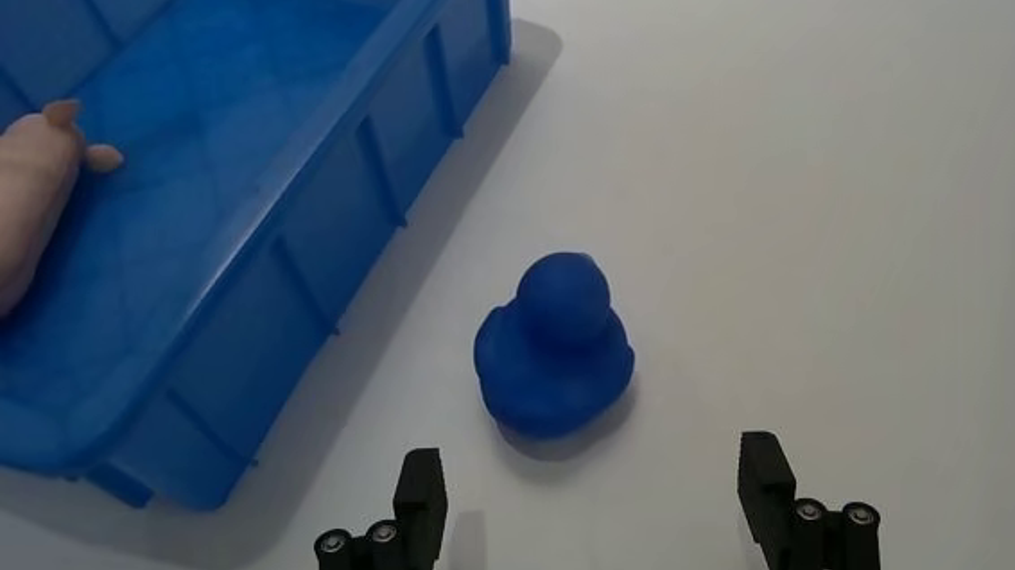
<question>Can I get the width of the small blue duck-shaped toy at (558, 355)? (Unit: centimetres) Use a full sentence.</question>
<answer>The physical width of the small blue duck-shaped toy at (558, 355) comes out to 4.5 cm.</answer>
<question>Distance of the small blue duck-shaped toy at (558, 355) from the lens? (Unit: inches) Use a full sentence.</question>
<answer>Seen from the camera, the small blue duck-shaped toy at (558, 355) lies at a depth of 7.8 in.</answer>
